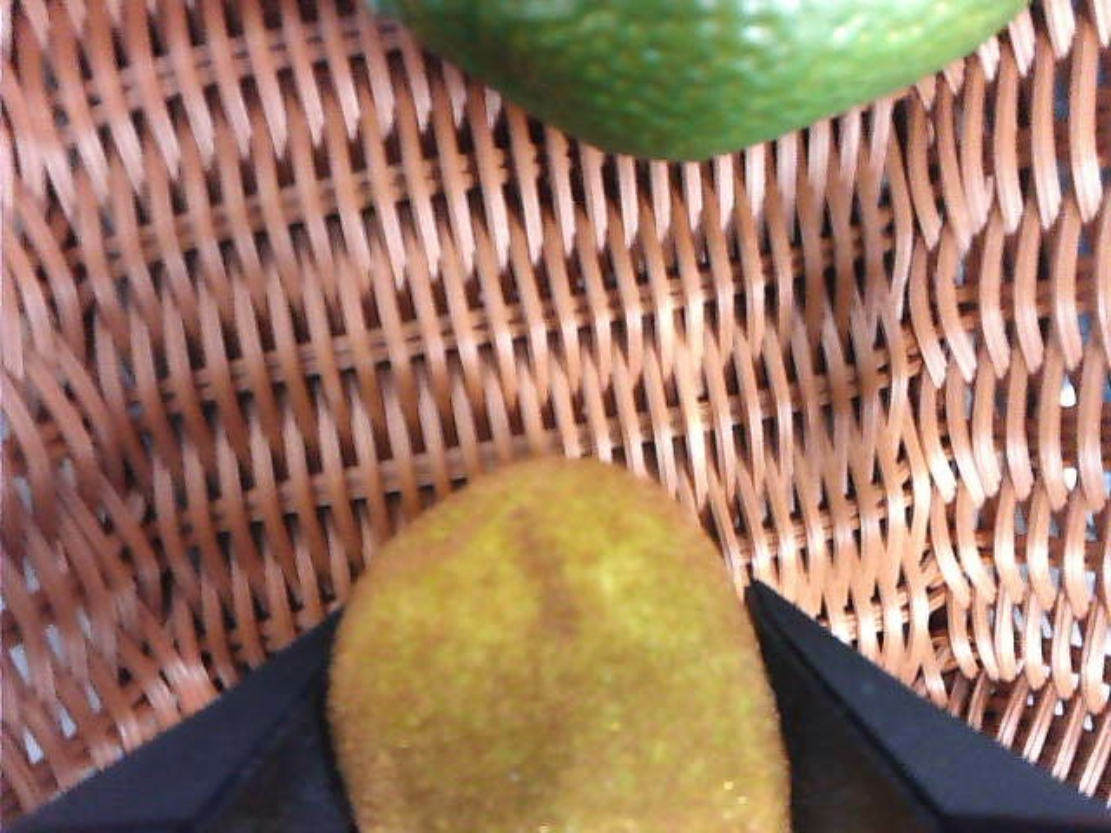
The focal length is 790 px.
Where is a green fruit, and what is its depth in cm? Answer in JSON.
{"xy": [696, 61], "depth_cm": 8.4}
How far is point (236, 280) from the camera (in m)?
0.12
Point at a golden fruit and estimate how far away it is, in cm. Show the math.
Position in the image: (556, 670)
Opposite edges: (335, 644), (757, 644)
Apparent size = 757 - 335 = 422 px
True size ≈ 4.9 cm
Depth = focal length · true size / apparent size = 790 · 4.9 / 422 = 9.2 cm
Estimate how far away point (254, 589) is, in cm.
13.0
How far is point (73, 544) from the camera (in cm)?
12.2
